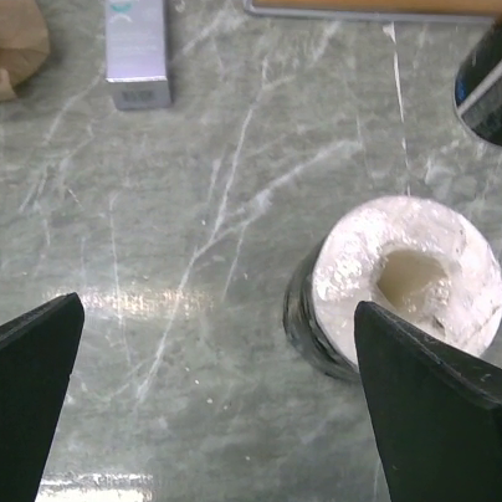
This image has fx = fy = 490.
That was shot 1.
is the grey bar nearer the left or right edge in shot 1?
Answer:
left
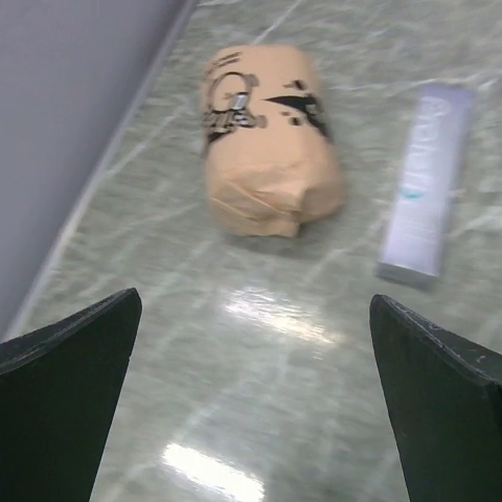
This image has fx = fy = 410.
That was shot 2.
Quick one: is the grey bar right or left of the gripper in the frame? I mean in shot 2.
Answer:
right
